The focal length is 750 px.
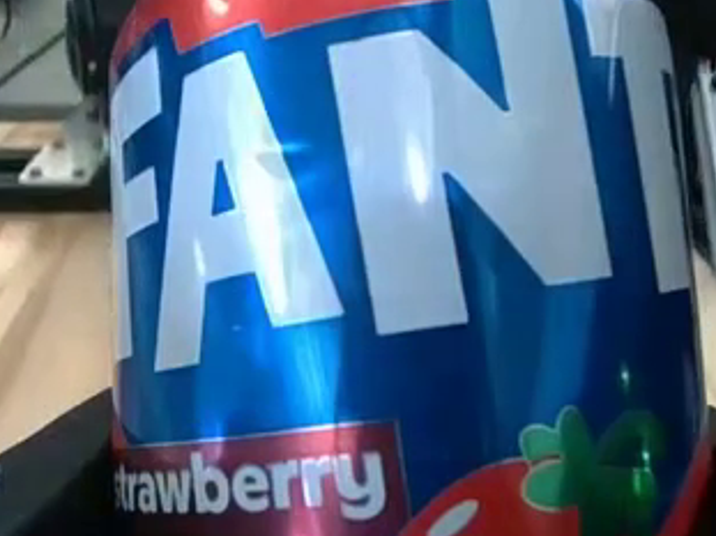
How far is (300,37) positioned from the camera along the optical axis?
2.41 inches

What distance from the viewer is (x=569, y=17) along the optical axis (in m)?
0.065

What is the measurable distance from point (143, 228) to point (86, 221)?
45.9 centimetres

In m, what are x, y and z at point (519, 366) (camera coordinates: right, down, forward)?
(0.013, 0.008, 0.060)

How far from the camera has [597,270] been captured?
0.208 ft

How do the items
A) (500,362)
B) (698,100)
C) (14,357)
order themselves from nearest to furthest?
(500,362) < (14,357) < (698,100)

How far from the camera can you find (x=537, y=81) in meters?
0.063

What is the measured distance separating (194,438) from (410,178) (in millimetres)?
28

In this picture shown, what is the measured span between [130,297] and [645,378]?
4.7cm

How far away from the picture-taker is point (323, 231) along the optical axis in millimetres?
59

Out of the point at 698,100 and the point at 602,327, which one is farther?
the point at 698,100

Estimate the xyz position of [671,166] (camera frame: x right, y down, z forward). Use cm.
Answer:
(3.0, -1.0, 7.3)

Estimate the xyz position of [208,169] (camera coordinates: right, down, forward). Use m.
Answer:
(-0.013, -0.008, 0.062)

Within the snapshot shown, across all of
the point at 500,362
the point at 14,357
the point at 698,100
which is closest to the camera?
the point at 500,362

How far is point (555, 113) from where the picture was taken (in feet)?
0.207

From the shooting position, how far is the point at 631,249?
0.215 ft

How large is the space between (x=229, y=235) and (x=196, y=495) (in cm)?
2.2

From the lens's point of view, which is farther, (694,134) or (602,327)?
(694,134)

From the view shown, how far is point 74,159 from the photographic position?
0.525 meters

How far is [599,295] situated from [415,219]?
0.017 m

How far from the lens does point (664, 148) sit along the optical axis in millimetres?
72

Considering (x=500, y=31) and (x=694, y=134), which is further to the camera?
(x=694, y=134)
